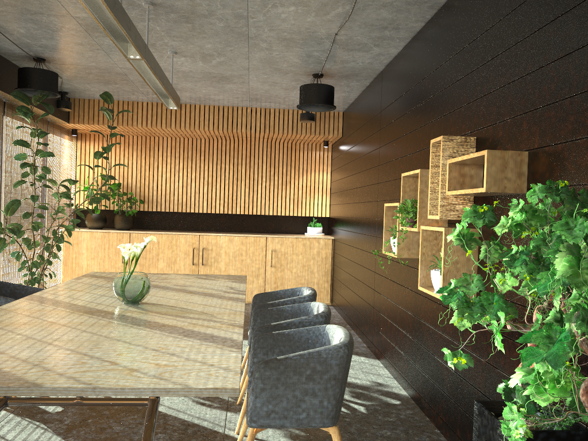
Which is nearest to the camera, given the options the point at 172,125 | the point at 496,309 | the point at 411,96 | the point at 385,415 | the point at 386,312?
the point at 496,309

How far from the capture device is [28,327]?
3.19 meters

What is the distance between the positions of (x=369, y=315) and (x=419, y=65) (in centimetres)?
317

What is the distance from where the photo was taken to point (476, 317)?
186cm

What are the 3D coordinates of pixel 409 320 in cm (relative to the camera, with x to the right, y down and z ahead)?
(111, 96, 489)

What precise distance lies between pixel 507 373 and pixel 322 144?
745 cm

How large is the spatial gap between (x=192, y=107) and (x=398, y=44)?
4.41 m

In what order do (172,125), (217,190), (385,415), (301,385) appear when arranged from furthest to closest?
(217,190) → (172,125) → (385,415) → (301,385)

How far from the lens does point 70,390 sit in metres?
2.16

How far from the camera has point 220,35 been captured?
17.1 feet

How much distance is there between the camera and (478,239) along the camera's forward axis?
2211 millimetres

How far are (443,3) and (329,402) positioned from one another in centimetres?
331

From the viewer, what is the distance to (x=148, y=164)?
9763mm

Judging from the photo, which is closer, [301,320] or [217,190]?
[301,320]

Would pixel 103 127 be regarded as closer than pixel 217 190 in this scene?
Yes

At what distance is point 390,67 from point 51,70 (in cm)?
447

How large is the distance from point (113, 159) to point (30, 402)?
294 inches

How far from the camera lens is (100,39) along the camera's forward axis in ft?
18.0

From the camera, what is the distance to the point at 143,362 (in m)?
2.54

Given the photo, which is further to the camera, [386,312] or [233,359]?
[386,312]

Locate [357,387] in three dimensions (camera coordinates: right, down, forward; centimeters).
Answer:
(63, 165, 502)

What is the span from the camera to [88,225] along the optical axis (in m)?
9.28

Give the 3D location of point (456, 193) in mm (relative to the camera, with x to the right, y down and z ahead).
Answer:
(1043, -171, 3261)
